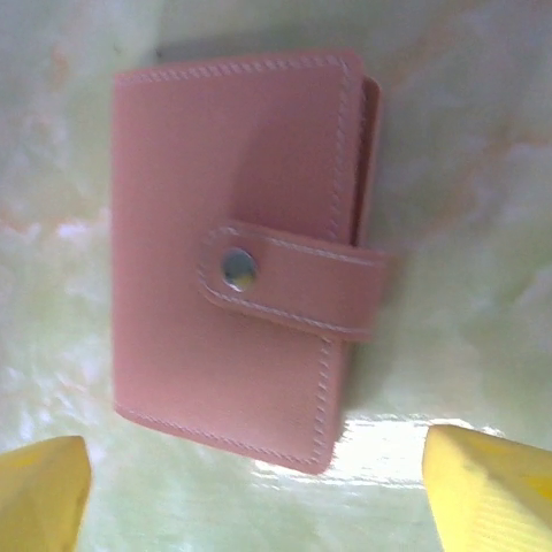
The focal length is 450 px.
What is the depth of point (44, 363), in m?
0.18
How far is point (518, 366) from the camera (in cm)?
10.7
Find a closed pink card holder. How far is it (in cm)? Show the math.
Location: (232, 253)
Edges: (245, 57), (250, 456)
Size in the image = √((250 − 245)² + (456 − 57)²) = 399 px
True size ≈ 10.3 cm
Distance = focal length × true size ÷ size in the image = 450 × 10.3 ÷ 399 = 11.6 cm
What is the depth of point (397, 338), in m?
0.12
